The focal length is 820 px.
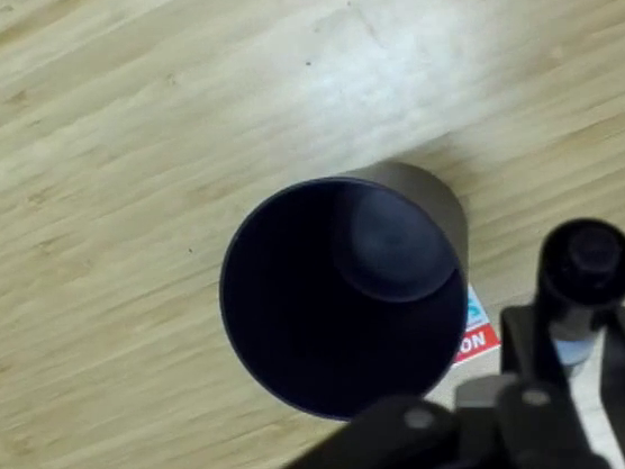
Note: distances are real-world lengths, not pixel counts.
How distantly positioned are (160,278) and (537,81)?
213 millimetres

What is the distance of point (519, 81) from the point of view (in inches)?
14.51

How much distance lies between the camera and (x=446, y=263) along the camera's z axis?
38.3 centimetres

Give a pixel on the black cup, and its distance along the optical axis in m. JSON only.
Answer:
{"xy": [320, 328], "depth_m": 0.353}

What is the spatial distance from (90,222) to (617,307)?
0.336m

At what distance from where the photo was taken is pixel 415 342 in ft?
1.115

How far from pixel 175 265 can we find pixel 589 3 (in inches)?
9.35

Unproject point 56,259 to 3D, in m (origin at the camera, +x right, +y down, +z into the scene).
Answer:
(-0.130, 0.013, 0.450)

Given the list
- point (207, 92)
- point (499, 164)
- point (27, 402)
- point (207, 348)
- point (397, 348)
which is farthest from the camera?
point (27, 402)

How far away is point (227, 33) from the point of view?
15.73 inches

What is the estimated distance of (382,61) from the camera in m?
0.383

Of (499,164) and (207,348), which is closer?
(499,164)

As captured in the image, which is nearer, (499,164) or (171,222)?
(499,164)

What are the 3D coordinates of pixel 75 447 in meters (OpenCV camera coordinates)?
(-0.128, 0.118, 0.475)

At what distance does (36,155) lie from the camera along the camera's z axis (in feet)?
1.441

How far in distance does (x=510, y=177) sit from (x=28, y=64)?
24.0 cm

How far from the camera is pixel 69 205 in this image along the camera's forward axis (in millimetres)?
441

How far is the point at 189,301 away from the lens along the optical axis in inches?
17.18
